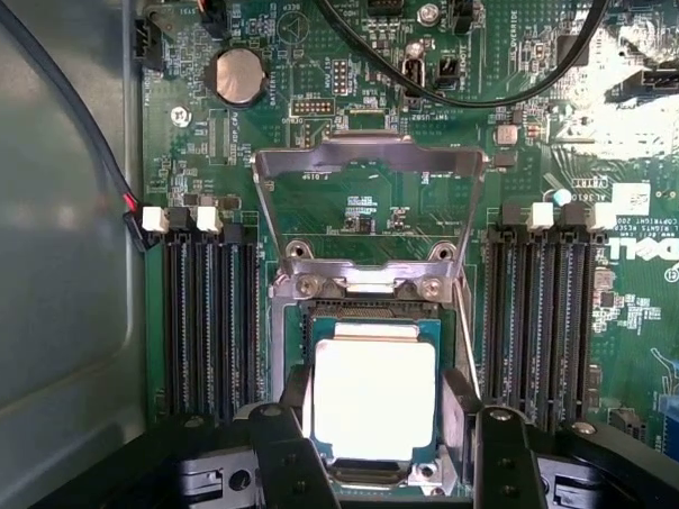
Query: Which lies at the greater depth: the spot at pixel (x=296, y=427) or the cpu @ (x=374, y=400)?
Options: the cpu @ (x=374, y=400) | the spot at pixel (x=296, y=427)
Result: the cpu @ (x=374, y=400)
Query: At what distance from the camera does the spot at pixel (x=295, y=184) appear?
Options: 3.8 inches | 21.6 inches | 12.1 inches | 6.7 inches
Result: 6.7 inches
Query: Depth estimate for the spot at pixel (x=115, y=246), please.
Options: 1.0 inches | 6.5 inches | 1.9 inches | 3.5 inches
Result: 6.5 inches
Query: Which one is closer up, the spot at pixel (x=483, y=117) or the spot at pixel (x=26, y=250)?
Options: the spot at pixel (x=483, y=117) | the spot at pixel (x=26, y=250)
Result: the spot at pixel (x=26, y=250)
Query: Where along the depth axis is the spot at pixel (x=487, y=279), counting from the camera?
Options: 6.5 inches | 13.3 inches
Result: 6.5 inches
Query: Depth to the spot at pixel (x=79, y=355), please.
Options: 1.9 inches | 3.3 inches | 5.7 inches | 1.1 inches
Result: 5.7 inches
